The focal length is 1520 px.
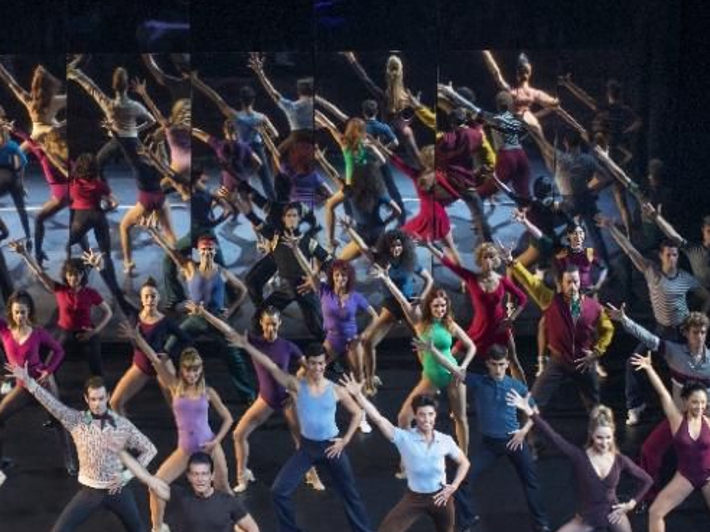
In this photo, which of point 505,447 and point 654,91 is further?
point 654,91

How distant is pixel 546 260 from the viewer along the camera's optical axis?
43.7 ft

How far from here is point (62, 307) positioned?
38.5 ft

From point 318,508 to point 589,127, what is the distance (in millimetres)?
4463

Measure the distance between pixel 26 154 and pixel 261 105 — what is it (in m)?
2.06

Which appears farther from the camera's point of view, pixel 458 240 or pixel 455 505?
pixel 458 240

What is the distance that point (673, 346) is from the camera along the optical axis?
1092 centimetres

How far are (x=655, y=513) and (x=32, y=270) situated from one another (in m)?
5.78

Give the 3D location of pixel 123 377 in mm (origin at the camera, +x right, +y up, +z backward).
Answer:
(-1866, -899, -12173)

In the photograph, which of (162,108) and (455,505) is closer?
(455,505)

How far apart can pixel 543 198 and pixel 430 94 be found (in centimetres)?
137

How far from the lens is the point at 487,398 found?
1013 cm

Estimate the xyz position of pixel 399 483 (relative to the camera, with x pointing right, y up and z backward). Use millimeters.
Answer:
(323, -1624, -11434)

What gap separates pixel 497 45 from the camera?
1311cm

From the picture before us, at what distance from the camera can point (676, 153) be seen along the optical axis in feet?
43.7

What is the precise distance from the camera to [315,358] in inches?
392

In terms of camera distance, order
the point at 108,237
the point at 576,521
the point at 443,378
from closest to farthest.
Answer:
1. the point at 576,521
2. the point at 443,378
3. the point at 108,237

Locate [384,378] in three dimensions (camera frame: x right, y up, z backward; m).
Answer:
(0.25, -0.97, -13.19)

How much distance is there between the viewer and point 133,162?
13.0 metres

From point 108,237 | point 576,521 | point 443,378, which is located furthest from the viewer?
point 108,237

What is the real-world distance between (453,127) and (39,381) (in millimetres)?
4627

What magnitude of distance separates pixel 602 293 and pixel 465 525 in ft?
12.7

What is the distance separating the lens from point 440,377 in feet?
36.5
